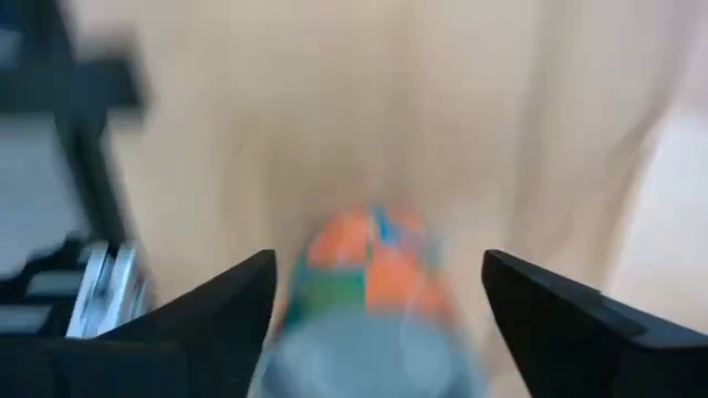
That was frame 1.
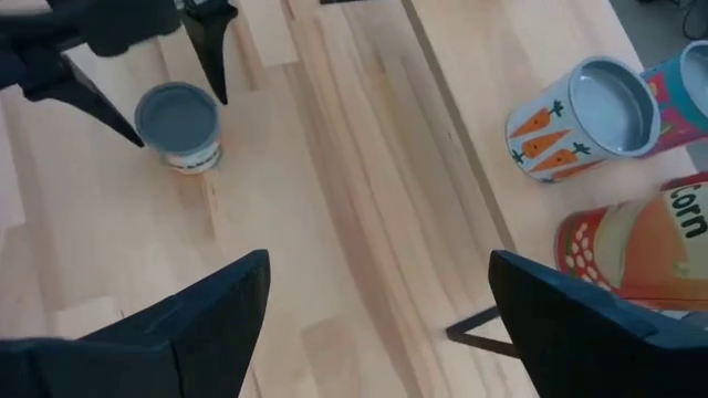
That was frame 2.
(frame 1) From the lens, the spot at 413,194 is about 133 mm away.
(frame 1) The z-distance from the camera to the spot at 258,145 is 127 mm.
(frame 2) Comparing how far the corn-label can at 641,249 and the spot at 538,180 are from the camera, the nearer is the corn-label can at 641,249.
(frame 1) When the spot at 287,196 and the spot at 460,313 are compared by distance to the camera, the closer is the spot at 287,196.
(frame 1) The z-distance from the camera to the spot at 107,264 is 146 mm.
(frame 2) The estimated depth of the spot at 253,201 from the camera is 348 mm.
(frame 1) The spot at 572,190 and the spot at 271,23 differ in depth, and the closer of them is the spot at 271,23.
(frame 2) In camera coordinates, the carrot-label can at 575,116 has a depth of 200 mm.
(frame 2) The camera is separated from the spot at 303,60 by 397 mm.
